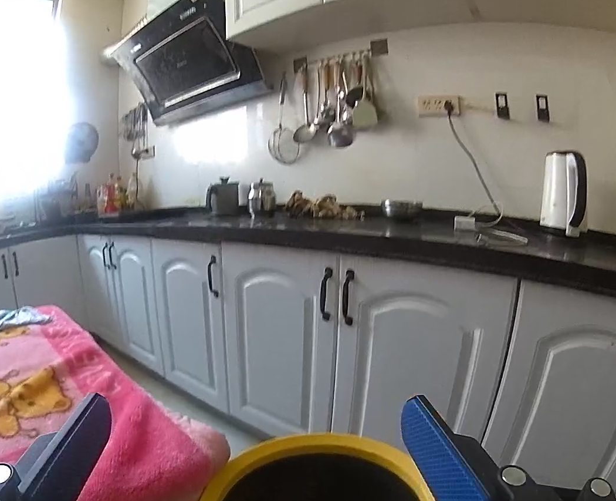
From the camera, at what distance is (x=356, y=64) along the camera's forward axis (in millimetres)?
1284

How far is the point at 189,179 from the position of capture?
1.952 meters

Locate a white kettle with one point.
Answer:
[565,201]

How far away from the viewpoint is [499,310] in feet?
1.999

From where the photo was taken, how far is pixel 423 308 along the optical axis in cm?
70.4

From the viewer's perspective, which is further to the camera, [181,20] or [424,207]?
[181,20]

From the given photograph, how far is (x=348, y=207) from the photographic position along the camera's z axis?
1.297 metres

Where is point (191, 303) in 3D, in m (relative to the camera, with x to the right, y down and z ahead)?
(-0.391, 0.177, 1.160)

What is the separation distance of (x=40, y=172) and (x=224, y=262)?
1.858 metres

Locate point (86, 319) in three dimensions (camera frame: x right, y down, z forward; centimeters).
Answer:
(-127.5, 37.1, 177.2)

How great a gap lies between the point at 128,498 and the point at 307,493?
0.272m

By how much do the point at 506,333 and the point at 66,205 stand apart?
8.203 ft

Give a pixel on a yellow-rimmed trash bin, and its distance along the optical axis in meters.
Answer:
(321, 445), 0.429 meters

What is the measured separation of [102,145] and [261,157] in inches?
58.20

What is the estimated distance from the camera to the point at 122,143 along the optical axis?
234.7cm

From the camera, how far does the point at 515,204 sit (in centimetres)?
103.8

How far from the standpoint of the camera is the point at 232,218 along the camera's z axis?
1370 mm

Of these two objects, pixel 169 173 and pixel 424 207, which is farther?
pixel 169 173

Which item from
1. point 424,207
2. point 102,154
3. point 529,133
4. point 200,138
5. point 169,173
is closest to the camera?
point 529,133
